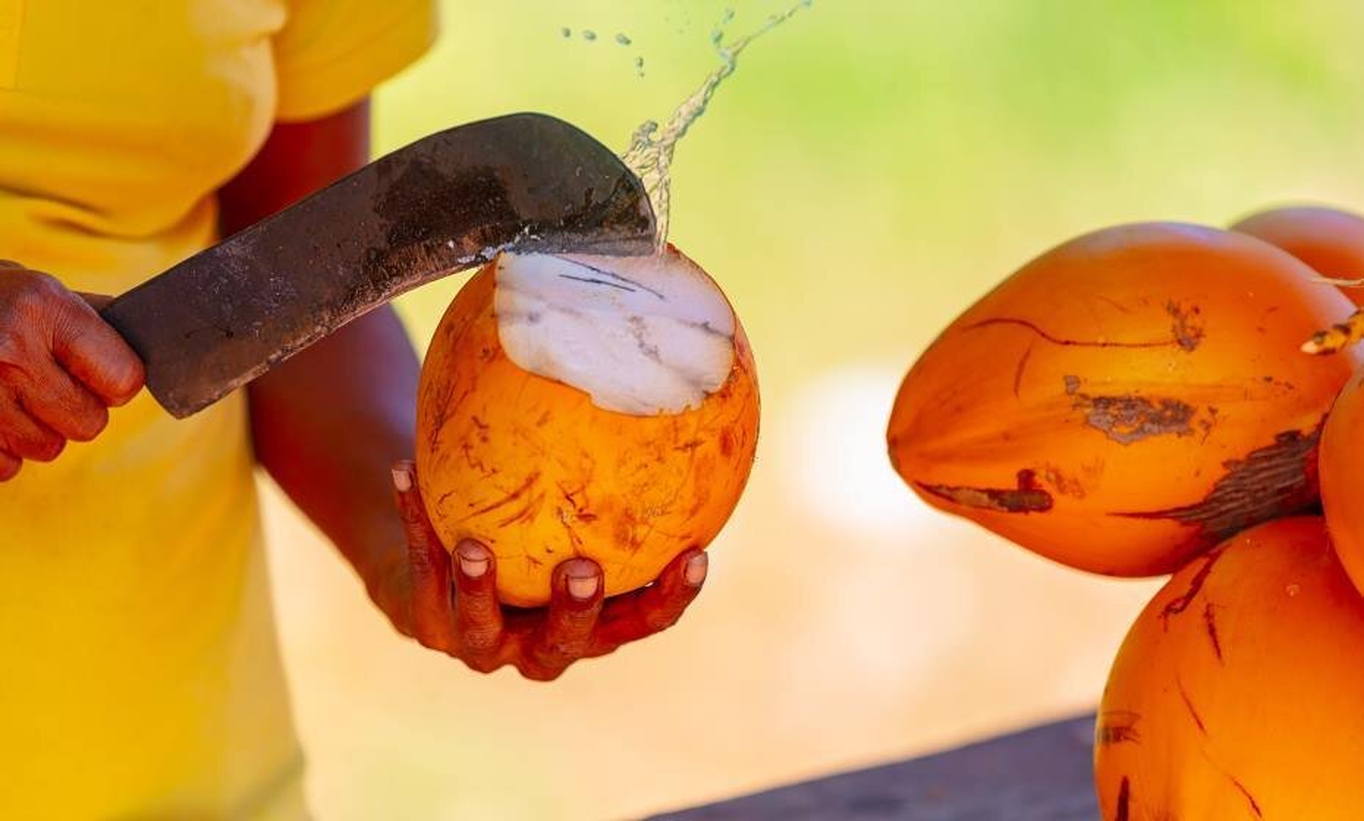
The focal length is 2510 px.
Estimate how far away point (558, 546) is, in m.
1.263
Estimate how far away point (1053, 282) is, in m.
1.312
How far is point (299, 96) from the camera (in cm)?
149.4
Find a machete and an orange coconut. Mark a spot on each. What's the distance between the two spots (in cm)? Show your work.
Machete: pixel (377, 247), depth ~ 126.7 cm
Orange coconut: pixel (1125, 399), depth ~ 127.2 cm
Offset across the image ~ 38.6 cm
Depth offset = 127.2 - 126.7 = 0.5 cm
Straight-line distance = sqrt(offset across the image**2 + depth offset**2) = sqrt(38.6**2 + 0.5**2) = 38.6 cm
